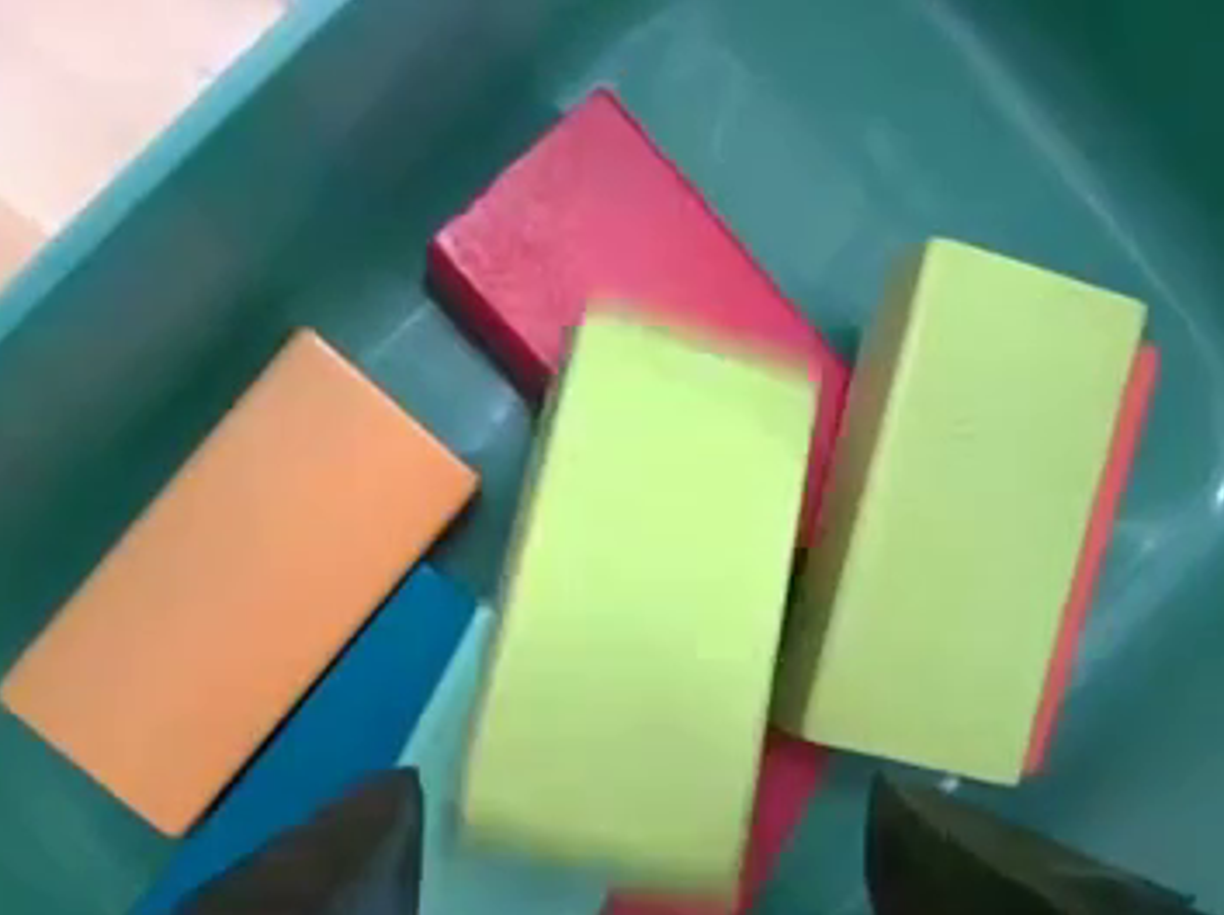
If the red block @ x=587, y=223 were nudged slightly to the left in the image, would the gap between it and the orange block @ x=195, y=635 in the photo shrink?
yes

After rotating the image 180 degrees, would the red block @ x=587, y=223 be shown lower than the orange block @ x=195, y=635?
yes

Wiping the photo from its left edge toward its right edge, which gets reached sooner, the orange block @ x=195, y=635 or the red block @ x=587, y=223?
the orange block

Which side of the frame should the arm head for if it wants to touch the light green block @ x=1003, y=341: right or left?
right

